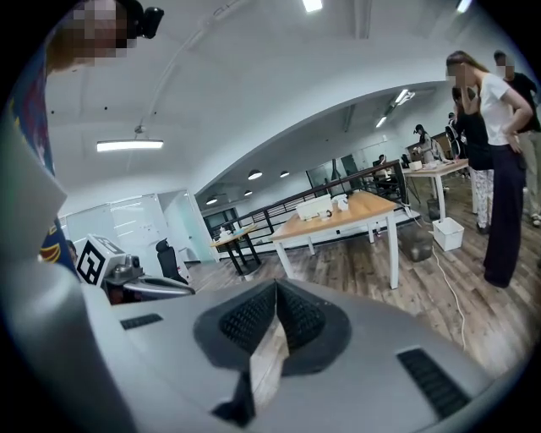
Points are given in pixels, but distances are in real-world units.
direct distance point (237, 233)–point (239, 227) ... 0.19 meters
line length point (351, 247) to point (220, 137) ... 3.49 meters
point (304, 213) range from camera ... 1.21 meters
